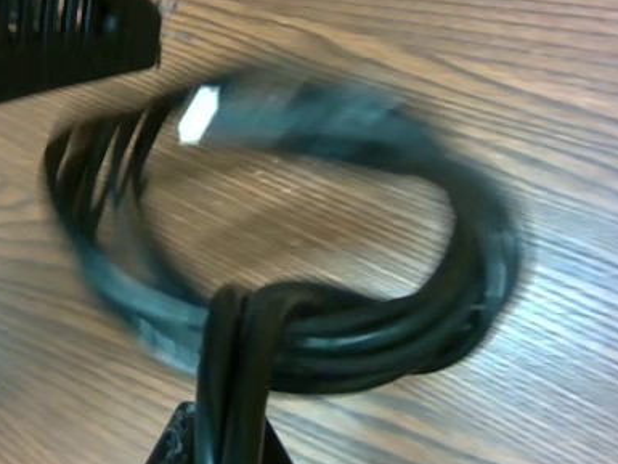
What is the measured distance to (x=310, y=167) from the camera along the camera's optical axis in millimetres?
280

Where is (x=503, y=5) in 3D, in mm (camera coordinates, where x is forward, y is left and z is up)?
(281, -97, 115)

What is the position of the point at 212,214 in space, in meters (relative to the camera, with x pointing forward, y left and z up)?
(0.285, 0.054, 0.010)

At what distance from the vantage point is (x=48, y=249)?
0.999 feet

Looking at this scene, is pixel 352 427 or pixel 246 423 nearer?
pixel 246 423

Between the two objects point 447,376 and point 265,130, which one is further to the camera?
point 265,130

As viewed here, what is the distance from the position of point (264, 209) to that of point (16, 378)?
0.584 ft

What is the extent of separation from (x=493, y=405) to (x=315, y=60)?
19.7cm

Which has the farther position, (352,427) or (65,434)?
(65,434)

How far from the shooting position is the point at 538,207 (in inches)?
9.87

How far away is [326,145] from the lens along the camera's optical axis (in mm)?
281

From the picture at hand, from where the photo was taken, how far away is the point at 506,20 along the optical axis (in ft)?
0.915

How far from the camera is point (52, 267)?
0.988ft

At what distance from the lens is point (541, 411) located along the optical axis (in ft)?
0.747

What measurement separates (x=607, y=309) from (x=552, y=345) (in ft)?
0.087

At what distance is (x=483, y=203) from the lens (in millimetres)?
256

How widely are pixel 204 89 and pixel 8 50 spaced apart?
0.213m

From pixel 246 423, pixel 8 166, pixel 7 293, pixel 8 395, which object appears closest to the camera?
pixel 246 423

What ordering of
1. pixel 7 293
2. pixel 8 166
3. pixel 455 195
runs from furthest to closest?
1. pixel 8 166
2. pixel 7 293
3. pixel 455 195

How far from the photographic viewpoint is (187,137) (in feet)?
0.989

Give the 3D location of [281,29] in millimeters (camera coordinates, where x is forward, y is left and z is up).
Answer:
(308, 17, 119)

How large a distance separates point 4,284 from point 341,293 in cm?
21.3

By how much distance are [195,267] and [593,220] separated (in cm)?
18.9
